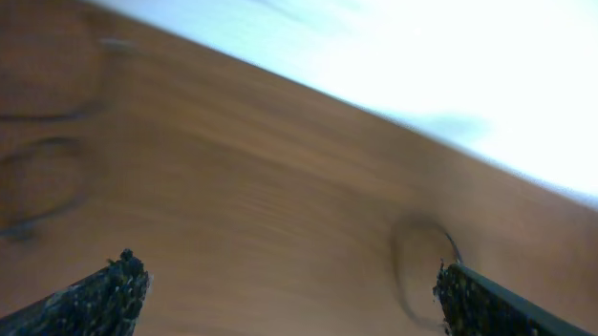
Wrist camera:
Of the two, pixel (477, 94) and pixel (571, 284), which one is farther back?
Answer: pixel (571, 284)
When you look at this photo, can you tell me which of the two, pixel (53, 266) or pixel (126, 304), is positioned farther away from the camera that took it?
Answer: pixel (53, 266)
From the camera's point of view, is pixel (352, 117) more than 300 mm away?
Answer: yes
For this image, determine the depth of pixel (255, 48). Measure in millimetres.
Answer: 485
